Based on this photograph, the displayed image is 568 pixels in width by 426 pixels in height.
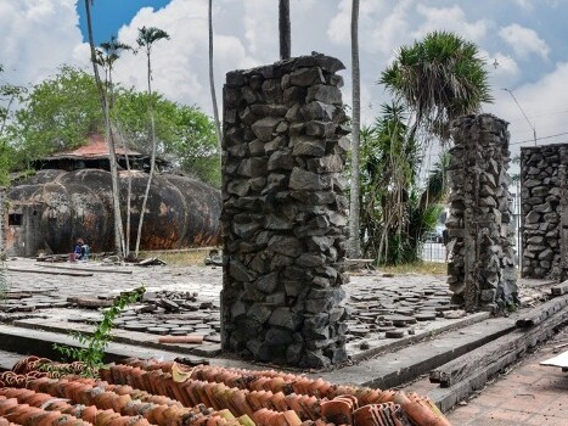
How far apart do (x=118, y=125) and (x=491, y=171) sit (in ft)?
73.6

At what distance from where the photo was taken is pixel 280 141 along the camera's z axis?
592 centimetres

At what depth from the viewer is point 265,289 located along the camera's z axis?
5.88m

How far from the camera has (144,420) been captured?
1.55 meters

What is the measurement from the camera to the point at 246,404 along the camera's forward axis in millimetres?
1795

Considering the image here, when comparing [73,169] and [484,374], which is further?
[73,169]

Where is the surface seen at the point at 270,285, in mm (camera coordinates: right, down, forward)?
(-116, 622, 5856)

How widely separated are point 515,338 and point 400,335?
1.10 m

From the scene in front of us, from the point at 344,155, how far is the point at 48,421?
474 cm

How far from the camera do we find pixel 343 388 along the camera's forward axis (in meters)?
1.83

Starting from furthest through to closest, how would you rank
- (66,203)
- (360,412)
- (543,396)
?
1. (66,203)
2. (543,396)
3. (360,412)

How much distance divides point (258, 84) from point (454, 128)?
13.9 ft

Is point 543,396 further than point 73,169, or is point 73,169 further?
point 73,169

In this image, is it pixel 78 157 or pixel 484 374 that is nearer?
pixel 484 374

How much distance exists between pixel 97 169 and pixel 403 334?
76.4 ft

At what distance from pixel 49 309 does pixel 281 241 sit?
16.2ft

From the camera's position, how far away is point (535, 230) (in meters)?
14.0

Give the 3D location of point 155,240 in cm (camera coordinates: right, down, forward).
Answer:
(-528, 112, 2769)

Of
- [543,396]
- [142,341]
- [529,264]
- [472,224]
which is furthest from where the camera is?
[529,264]

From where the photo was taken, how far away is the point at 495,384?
5.92m

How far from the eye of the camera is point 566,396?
17.9 ft

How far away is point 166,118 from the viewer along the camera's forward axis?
1456 inches

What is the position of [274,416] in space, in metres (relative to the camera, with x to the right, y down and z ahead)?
(-0.02, 0.49, 1.63)
